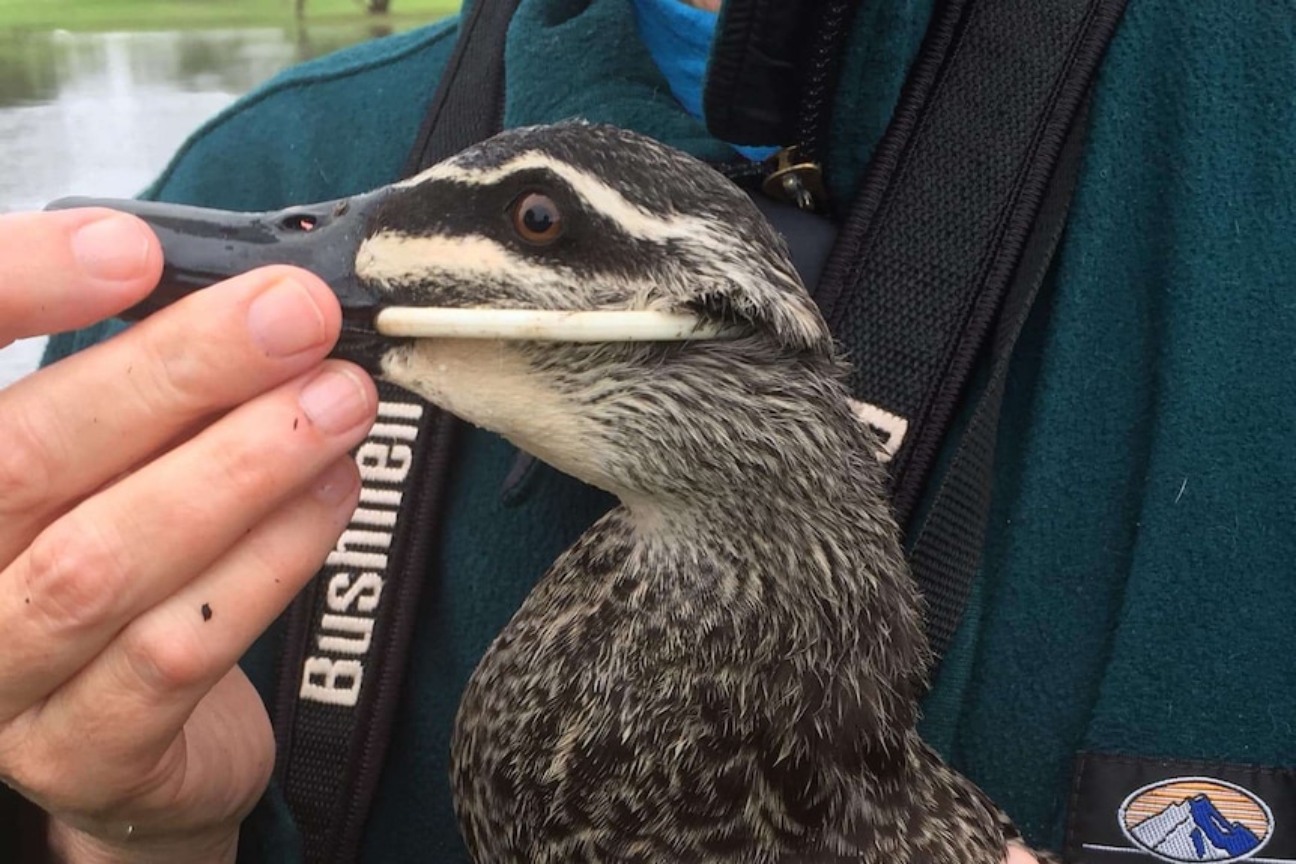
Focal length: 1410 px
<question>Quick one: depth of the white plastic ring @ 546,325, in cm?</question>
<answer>20.9 centimetres</answer>
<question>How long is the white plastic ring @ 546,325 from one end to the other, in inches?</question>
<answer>2.2 inches</answer>
